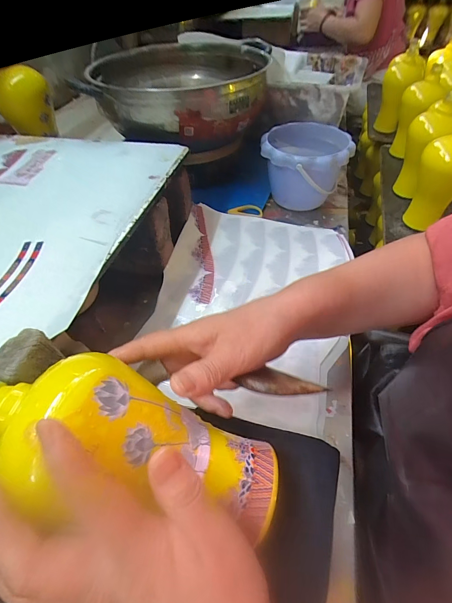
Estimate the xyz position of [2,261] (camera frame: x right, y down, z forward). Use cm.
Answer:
(-23.5, -4.3, 33.1)

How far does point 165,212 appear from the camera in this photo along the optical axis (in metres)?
0.42

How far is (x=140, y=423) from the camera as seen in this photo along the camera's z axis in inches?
7.32

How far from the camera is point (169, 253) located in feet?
1.51

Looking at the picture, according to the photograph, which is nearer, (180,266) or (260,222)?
(180,266)

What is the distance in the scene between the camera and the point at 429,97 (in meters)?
0.81

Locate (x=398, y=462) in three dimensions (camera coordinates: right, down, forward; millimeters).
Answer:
(128, 119, 234)

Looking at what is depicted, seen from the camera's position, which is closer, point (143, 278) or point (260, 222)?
point (143, 278)

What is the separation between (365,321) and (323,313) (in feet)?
0.25

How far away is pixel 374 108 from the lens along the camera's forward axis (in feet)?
4.03

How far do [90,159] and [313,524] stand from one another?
1.705ft

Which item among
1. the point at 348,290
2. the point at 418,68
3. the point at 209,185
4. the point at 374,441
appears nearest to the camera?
the point at 348,290

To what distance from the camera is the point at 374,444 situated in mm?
320

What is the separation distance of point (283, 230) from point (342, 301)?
1.001 ft

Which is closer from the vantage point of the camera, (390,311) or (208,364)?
(208,364)

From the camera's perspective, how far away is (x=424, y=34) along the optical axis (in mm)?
2008

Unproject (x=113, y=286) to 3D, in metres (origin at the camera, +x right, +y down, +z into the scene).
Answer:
(-0.167, -0.022, 0.468)

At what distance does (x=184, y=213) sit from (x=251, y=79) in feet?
0.74

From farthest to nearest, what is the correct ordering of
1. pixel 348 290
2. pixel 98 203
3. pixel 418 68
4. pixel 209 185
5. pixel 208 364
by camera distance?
pixel 418 68 > pixel 209 185 > pixel 98 203 > pixel 348 290 > pixel 208 364

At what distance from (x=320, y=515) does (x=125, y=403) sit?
183 mm

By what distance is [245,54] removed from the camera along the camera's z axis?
1.959ft

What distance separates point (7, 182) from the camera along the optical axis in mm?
439

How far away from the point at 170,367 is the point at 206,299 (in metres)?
0.20
